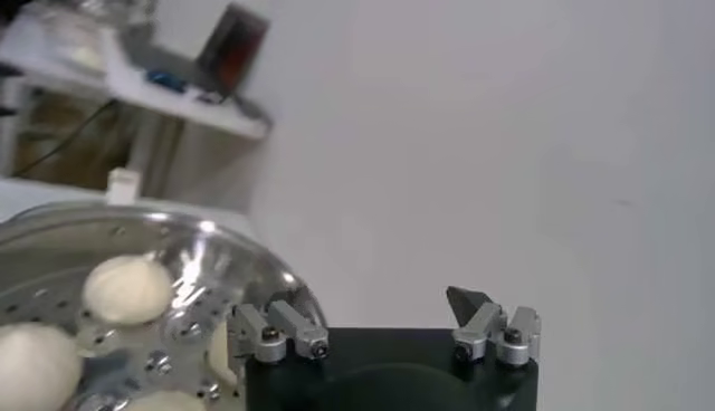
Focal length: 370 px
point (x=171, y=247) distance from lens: 40.4 cm
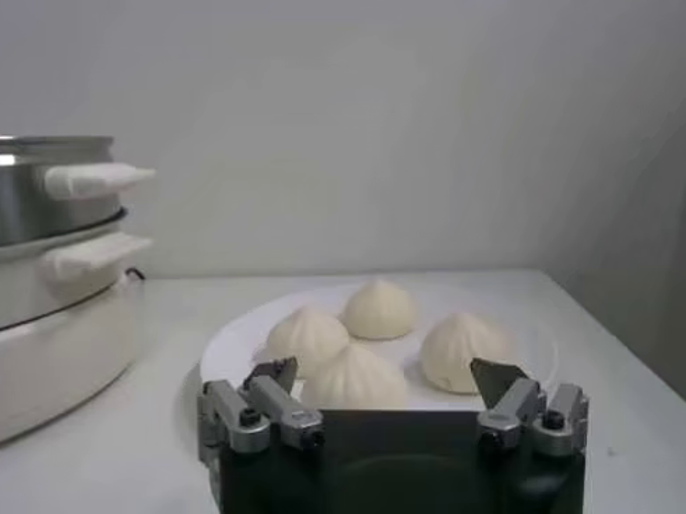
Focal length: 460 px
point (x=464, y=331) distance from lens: 37.0 cm
